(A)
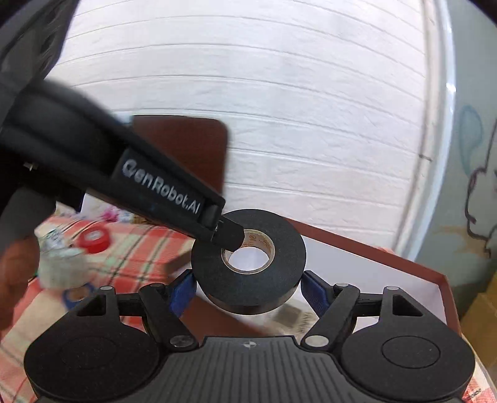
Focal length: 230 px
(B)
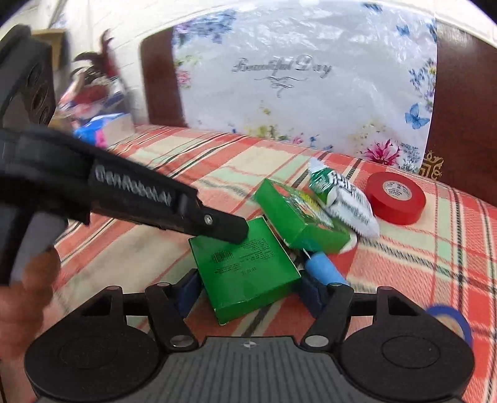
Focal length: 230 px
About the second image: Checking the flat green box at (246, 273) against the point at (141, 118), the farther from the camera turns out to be the point at (141, 118).
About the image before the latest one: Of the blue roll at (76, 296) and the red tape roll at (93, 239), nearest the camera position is the blue roll.
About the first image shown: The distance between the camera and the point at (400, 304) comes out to 2.9 inches.
